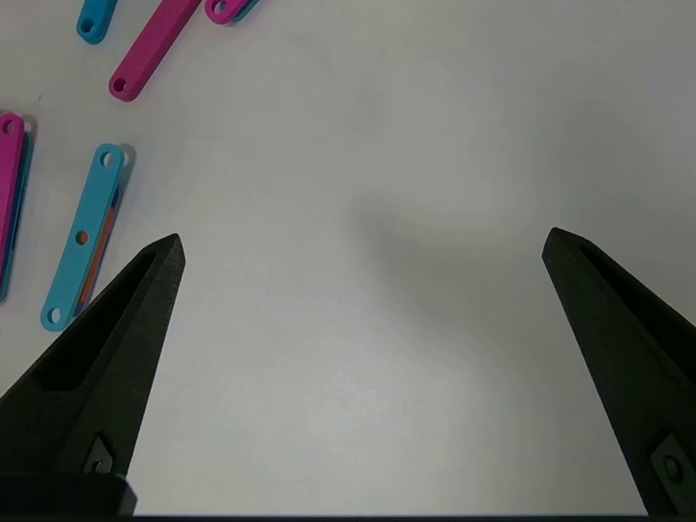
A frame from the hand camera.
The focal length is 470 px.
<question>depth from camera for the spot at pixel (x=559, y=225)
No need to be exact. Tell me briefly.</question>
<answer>Roughly 23 cm.</answer>
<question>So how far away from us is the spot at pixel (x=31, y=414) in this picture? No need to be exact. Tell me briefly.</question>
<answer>The depth is 7 cm.</answer>
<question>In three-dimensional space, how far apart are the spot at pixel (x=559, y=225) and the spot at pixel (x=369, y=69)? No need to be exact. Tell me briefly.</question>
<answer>Just about 13 cm.</answer>
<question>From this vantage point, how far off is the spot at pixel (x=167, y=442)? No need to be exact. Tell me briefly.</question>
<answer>Close to 27 cm.</answer>
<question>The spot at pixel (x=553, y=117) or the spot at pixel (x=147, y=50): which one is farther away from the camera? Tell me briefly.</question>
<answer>That's the spot at pixel (x=147, y=50).</answer>
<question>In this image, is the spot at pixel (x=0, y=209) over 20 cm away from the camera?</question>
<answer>yes</answer>
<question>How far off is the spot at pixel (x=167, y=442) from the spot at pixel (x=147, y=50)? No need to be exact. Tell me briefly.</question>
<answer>They're about 23 cm apart.</answer>
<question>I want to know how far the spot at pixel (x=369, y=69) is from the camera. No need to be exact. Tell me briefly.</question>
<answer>Close to 26 cm.</answer>
